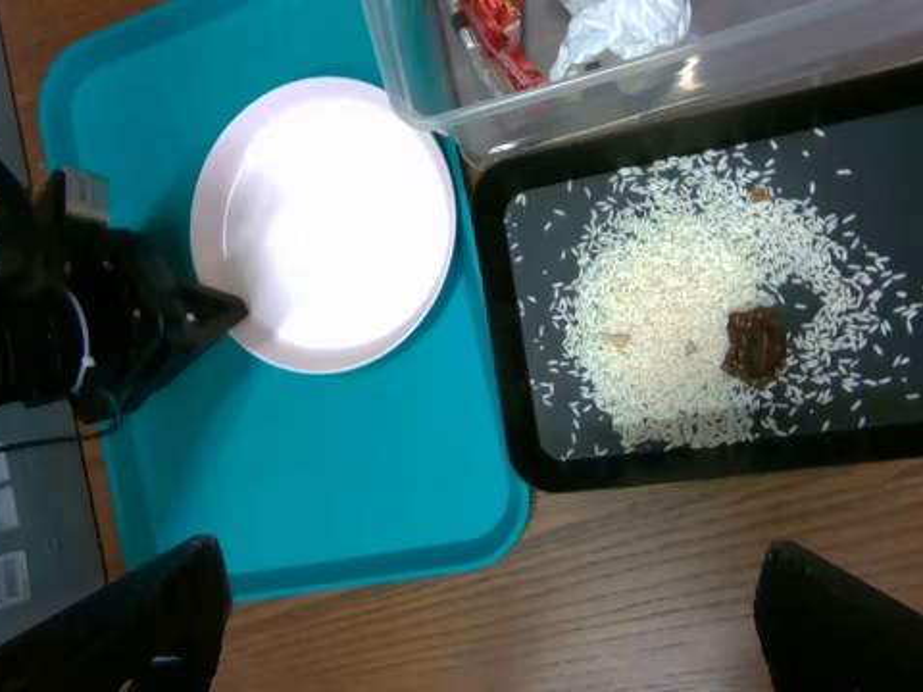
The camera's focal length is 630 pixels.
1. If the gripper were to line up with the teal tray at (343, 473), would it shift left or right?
left
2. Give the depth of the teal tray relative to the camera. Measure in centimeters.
about 41.6 centimeters
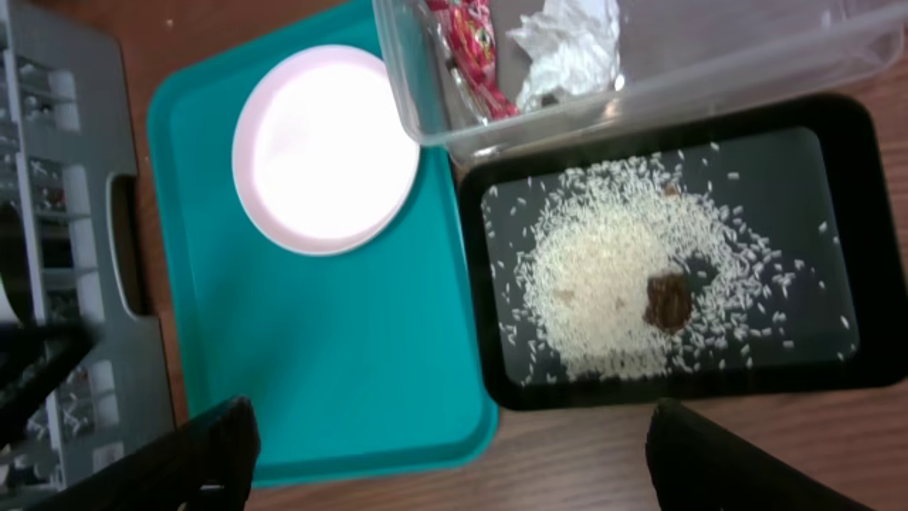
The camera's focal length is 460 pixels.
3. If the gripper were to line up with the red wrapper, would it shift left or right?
right
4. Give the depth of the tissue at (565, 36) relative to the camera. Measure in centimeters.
about 32.2 centimeters
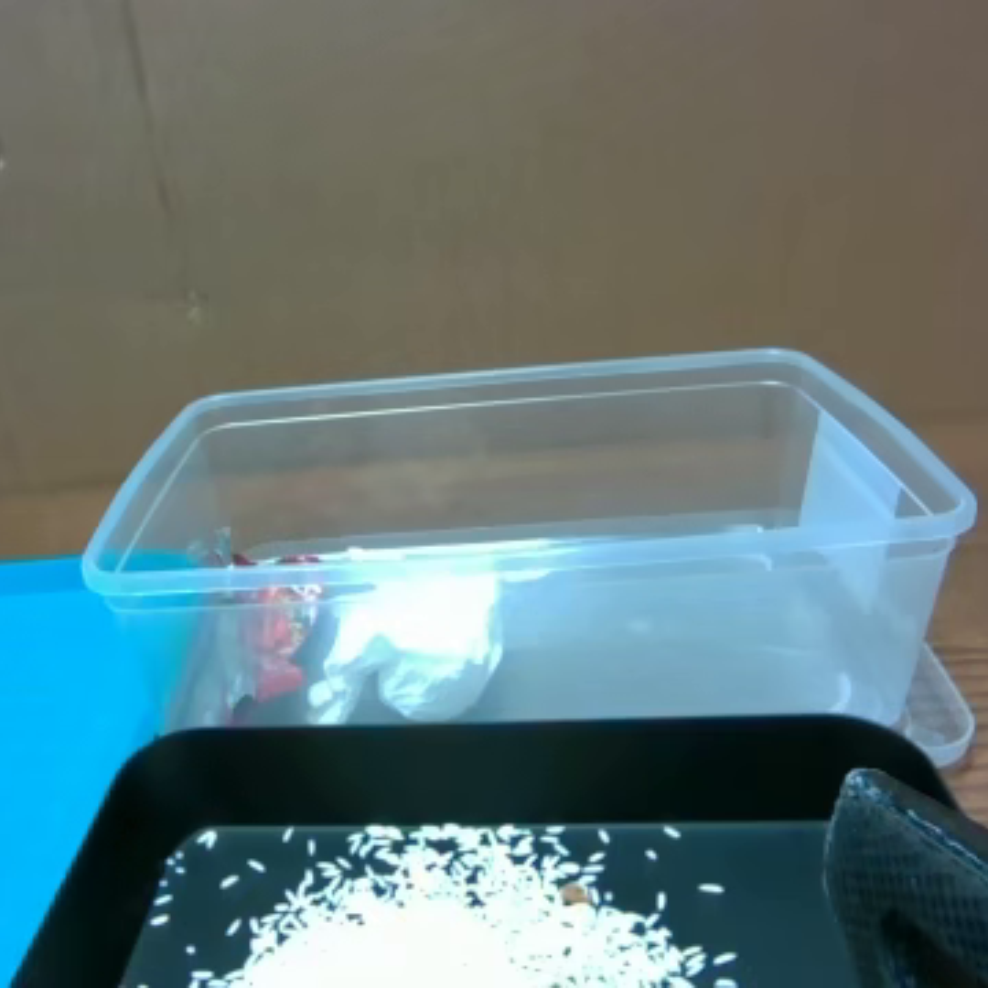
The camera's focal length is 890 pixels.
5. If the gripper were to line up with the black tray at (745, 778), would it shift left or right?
right
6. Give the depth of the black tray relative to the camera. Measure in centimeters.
about 30.4 centimeters
